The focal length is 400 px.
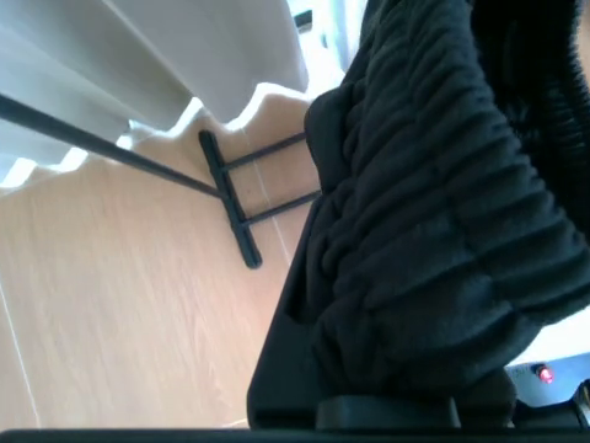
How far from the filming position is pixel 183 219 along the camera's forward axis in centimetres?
117.5

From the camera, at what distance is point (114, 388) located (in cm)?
115.2

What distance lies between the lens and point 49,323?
120.5 cm

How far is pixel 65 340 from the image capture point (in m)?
1.191

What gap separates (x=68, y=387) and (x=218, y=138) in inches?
31.95

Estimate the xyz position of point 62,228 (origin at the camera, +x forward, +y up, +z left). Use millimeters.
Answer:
(1240, -20, 681)

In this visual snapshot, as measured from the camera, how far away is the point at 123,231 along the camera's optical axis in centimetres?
120.4

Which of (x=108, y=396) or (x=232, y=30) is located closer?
(x=232, y=30)

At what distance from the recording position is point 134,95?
918mm

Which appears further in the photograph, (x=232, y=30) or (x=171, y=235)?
(x=171, y=235)

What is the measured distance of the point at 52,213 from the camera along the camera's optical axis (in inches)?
49.25

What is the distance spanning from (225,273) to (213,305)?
0.306 feet

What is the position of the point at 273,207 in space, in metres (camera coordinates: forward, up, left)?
(1.129, 0.040, 0.058)

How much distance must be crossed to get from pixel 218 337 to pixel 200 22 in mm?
772

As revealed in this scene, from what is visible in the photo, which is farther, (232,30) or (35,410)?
(35,410)

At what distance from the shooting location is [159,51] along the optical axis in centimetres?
70.4

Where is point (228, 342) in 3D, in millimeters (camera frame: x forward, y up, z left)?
(1112, -328, 180)

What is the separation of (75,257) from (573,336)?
1272mm

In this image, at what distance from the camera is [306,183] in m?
1.119

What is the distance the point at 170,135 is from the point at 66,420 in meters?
0.841

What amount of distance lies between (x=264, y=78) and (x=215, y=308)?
63.2 centimetres
